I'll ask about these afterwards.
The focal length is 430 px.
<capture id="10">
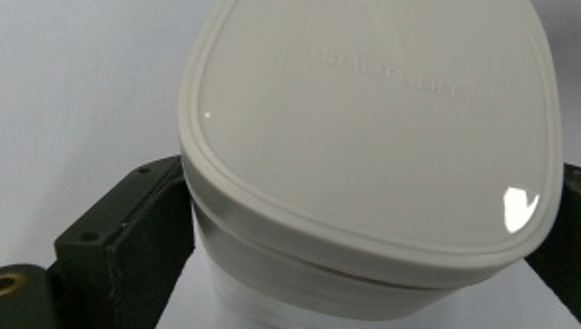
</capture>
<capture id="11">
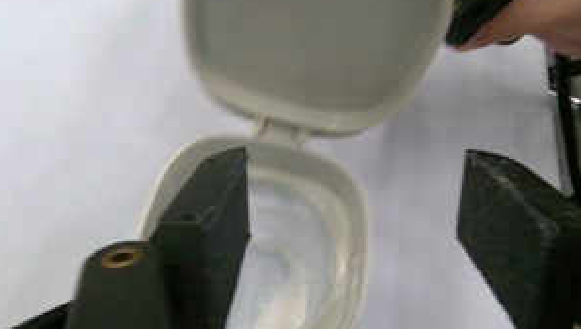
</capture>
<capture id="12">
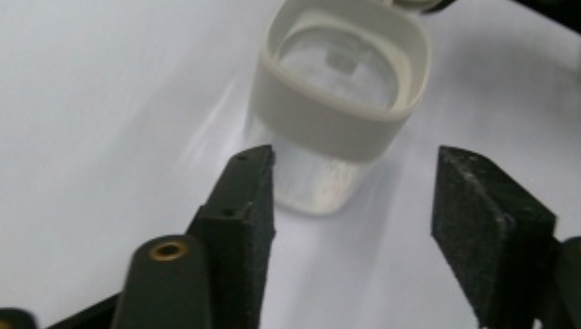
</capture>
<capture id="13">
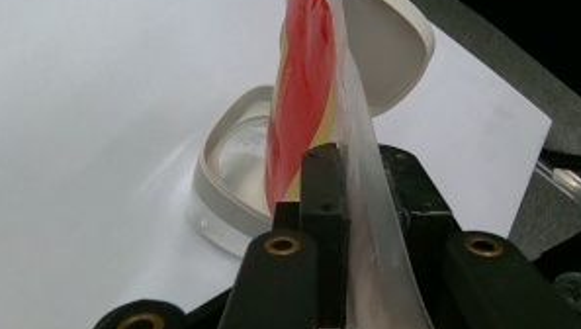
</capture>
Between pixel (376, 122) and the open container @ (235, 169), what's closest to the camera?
the open container @ (235, 169)
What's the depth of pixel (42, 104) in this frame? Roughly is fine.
about 12 inches
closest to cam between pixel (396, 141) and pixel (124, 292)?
pixel (124, 292)
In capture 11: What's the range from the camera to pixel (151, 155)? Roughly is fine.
about 10 inches
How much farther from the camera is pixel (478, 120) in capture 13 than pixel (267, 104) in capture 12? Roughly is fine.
9 inches
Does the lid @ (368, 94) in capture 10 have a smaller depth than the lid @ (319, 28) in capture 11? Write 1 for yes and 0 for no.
1
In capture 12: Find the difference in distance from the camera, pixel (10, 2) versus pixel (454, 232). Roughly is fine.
about 8 inches
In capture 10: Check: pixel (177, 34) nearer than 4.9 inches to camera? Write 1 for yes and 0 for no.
0
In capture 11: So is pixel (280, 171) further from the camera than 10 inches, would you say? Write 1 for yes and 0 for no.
0
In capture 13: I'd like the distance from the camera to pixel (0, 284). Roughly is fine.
about 10 inches
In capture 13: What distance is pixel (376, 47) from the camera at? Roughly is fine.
about 8 inches
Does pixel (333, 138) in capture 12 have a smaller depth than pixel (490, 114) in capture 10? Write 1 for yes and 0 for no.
0
